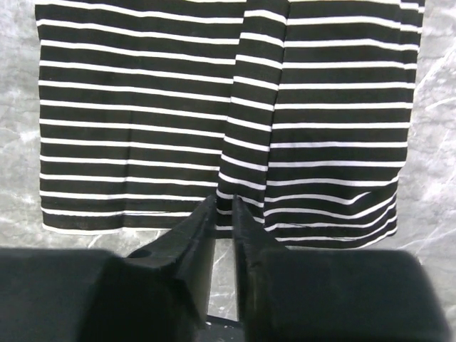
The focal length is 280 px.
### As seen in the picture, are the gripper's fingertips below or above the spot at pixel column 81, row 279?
above

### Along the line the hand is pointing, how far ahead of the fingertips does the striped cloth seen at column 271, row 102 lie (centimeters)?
3.6 cm

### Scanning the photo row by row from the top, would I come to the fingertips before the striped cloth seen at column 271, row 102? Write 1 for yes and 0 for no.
0

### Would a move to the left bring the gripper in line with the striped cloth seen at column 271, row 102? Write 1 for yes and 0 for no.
0

